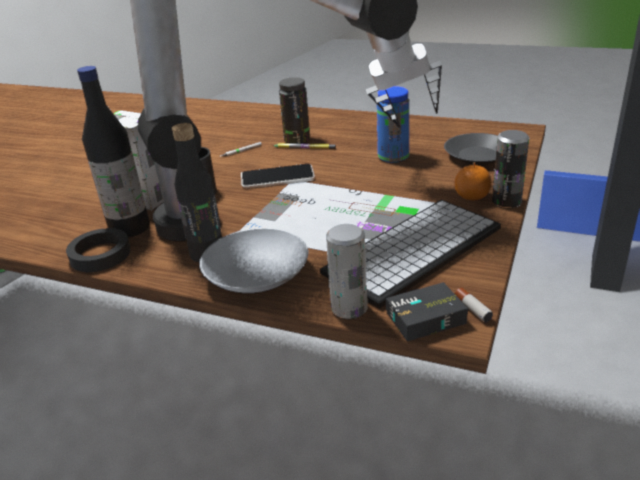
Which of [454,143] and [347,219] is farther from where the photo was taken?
[454,143]

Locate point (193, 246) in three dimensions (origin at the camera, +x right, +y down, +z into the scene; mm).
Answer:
(-211, 11, 1036)

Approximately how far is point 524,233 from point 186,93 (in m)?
2.605

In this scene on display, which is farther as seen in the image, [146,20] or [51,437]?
[51,437]

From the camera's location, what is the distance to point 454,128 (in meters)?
1.457

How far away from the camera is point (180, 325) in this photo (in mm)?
2342

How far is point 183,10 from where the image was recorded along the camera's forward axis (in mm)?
4097

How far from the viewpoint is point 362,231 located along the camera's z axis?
2.773 ft

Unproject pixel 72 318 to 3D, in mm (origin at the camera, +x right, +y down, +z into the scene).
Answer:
(-964, 306, 2424)

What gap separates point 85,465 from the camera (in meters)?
1.825

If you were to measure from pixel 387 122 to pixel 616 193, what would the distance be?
1233mm

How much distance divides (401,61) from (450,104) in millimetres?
3135

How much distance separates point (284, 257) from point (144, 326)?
1482 millimetres

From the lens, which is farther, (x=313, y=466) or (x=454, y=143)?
(x=313, y=466)

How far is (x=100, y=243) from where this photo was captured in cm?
112.2

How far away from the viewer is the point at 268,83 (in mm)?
4710

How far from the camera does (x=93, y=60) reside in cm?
362.4

